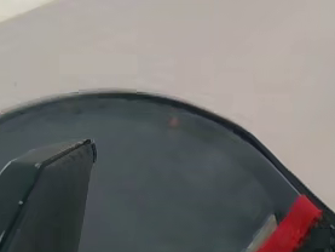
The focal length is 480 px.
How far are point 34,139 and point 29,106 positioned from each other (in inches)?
1.35

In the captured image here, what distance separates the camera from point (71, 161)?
9.1 centimetres

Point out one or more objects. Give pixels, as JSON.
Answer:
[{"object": "case", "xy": [141, 185]}]

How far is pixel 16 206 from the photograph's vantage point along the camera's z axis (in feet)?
0.23

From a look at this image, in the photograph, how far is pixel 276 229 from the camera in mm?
196

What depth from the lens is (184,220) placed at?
20.6 centimetres

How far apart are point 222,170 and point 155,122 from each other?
5.0 centimetres

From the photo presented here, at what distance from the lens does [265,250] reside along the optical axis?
0.620 feet

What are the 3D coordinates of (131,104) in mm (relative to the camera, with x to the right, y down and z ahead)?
(-19, -11, 267)

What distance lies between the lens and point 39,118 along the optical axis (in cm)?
26.7

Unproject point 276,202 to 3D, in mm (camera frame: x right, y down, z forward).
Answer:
(48, 34, 207)

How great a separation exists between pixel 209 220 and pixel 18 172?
13.8 centimetres

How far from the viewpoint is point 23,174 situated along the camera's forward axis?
0.249 feet

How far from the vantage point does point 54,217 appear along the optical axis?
0.08 meters
